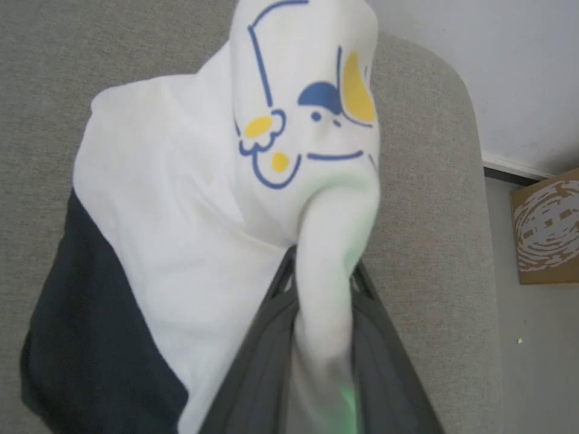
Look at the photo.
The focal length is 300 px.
Quick one: depth of the spot at pixel 475,132 (centimeters)? Reply in plain English.
The z-distance from the camera to the spot at pixel 475,132 is 32.1 cm.
What's the z-distance of the garment at 179,205 from the camera (centimeters)? Reply in plain English.
In this image, the depth of the garment at 179,205 is roughly 13.4 cm.
The spot at pixel 157,247 from the spot at pixel 535,179, distance (centimeters)? Reply in plain English.
Going straight from the spot at pixel 157,247 to the spot at pixel 535,179 covers 92.1 cm.
